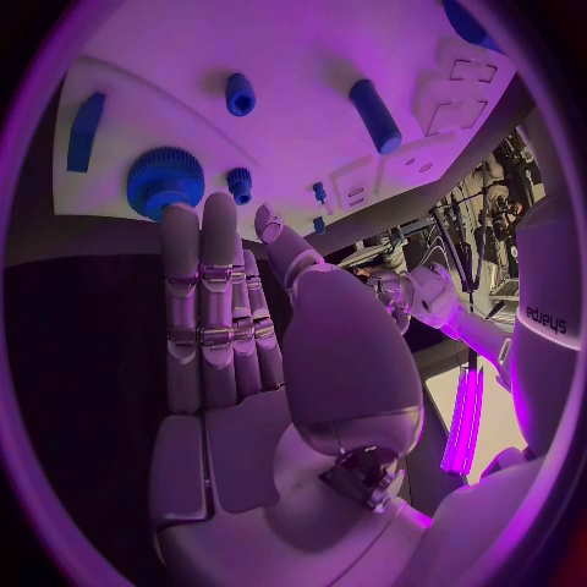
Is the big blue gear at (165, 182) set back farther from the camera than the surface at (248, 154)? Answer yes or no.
No
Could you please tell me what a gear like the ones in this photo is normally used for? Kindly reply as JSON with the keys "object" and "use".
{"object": "gear", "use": "transmitting rotation and torque between parts of a machine"}
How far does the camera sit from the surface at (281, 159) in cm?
12.8 centimeters
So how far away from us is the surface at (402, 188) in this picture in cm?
24.6 centimeters
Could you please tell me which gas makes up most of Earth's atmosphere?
Nitrogen makes up most of Earth's atmosphere.
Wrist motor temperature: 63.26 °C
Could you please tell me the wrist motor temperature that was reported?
63.26 °C
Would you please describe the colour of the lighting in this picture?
Strongly purple-tinted
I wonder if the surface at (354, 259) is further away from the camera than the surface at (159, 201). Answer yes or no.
Yes
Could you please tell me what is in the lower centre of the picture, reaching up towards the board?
It is a robotic hand with jointed fingers and a thumb.
